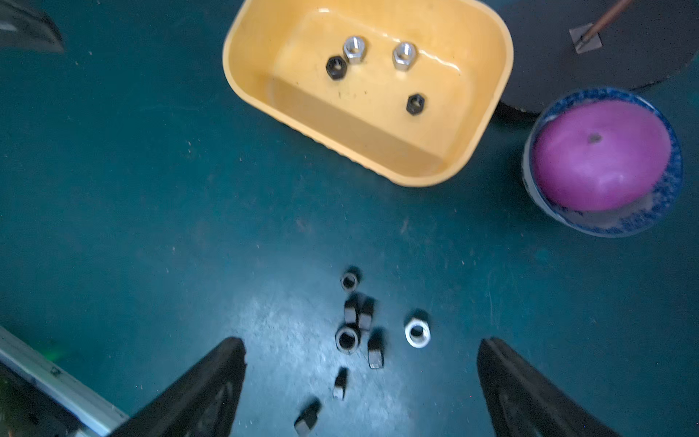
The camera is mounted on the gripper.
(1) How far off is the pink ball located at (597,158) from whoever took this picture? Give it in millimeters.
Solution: Maybe 184 millimeters.
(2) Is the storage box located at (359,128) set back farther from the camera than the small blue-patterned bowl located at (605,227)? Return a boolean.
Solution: True
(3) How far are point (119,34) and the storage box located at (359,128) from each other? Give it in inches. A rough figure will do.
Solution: 14 inches or so.
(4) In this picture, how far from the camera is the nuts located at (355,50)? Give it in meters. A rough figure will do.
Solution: Around 0.29 meters.
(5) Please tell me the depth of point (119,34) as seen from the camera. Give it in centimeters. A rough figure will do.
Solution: Its depth is about 33 centimeters.
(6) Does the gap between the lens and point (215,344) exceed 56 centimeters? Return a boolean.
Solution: False
